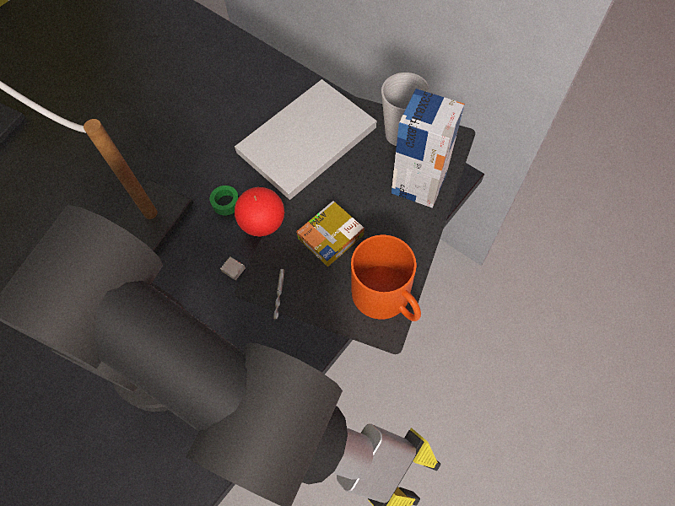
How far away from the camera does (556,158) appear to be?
2101 mm

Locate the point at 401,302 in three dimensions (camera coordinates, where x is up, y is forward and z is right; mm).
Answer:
(-72, 811, 94)

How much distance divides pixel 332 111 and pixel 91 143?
0.449 metres

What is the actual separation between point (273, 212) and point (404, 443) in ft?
1.351

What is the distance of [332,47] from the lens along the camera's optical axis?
154.9cm

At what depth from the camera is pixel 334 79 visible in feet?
5.440

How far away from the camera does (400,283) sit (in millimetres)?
873

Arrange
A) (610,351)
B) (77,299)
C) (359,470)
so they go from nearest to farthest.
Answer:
1. (77,299)
2. (359,470)
3. (610,351)

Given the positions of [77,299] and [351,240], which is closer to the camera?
[77,299]

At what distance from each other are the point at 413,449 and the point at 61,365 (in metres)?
0.549

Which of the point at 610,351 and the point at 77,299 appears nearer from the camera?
the point at 77,299

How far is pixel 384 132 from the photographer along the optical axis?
3.304 feet

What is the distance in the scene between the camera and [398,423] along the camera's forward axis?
5.559 ft

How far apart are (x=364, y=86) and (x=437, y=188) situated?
800 millimetres

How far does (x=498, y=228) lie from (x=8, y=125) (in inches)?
50.68

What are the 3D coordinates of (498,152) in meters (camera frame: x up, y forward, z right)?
(0.259, 1.416, 0.412)

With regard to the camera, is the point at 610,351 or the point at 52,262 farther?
the point at 610,351

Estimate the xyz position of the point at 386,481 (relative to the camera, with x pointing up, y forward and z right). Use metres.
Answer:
(-0.256, 0.616, 0.055)

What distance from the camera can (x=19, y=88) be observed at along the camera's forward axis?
1.082 metres

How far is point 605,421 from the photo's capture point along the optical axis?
1680 millimetres

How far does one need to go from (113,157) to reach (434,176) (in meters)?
0.472

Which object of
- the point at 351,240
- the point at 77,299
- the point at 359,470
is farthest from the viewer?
the point at 351,240

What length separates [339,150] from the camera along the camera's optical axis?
967 mm
